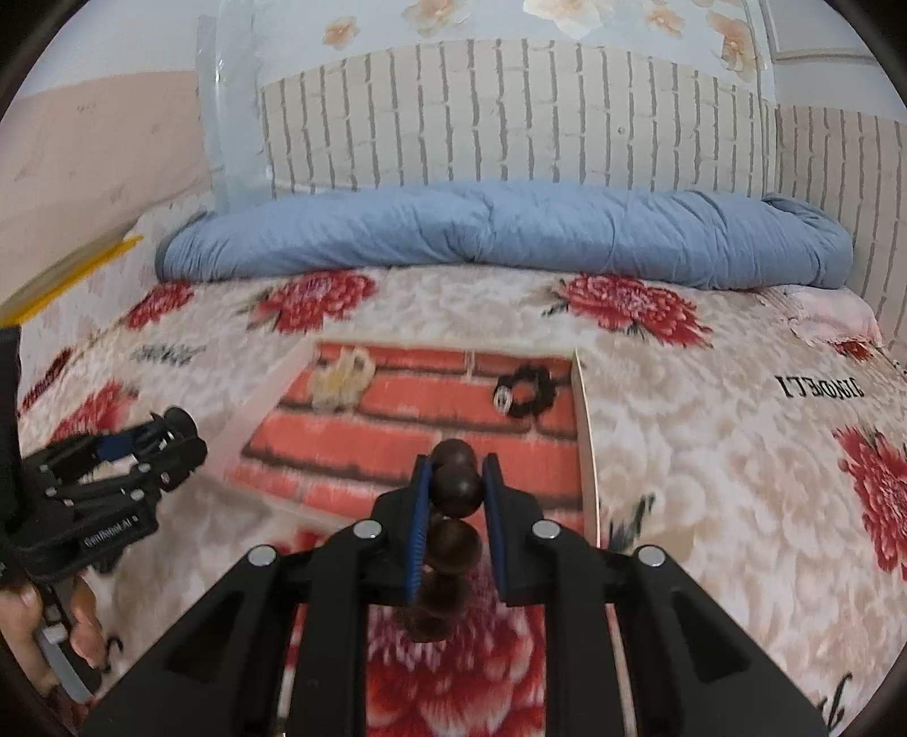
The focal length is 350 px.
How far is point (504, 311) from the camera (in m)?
0.518
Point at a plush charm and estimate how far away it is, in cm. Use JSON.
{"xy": [338, 385], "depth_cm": 35.4}
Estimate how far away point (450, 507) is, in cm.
10.1
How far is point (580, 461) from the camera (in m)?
0.280
